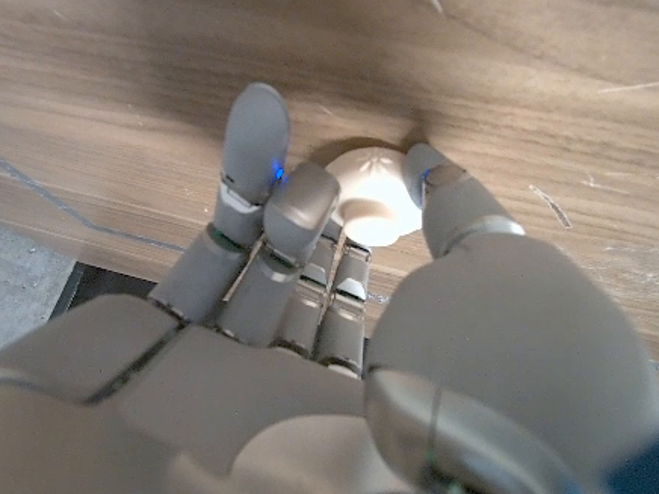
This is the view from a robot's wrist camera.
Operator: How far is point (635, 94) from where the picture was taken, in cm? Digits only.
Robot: 10.1
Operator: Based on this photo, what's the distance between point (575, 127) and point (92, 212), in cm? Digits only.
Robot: 36.2
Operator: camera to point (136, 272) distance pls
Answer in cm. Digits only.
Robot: 53.4
